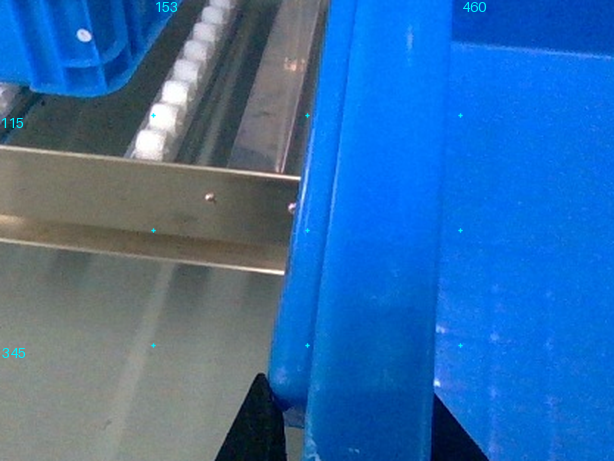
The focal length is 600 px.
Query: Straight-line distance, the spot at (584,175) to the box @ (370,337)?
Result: The distance is about 0.222 m.
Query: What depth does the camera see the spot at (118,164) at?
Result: It's roughly 0.389 m from the lens.
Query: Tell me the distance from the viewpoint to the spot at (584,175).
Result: Close to 0.261 m.
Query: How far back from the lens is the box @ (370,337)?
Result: The box @ (370,337) sits about 0.072 m away.
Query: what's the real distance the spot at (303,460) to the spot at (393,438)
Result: Close to 0.011 m.
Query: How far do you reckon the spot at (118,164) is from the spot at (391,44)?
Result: Around 0.328 m.
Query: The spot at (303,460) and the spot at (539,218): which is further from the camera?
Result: The farther one is the spot at (539,218).
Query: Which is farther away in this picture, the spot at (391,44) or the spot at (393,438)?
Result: Looks like the spot at (391,44).
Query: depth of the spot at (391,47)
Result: Roughly 0.091 m from the viewpoint.
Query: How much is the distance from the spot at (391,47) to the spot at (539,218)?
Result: ~0.186 m
